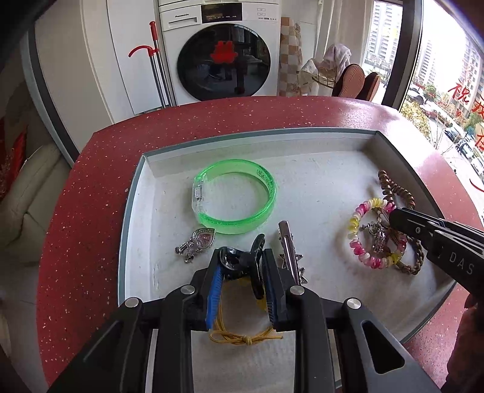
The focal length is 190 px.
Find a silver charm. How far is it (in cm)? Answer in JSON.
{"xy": [202, 238], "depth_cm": 14.0}
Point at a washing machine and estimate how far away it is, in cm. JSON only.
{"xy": [220, 47], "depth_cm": 67.2}
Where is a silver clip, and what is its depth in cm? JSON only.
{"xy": [289, 257], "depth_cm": 12.4}
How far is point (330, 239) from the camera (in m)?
0.141
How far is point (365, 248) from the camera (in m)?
0.133
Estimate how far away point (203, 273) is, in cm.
9.3
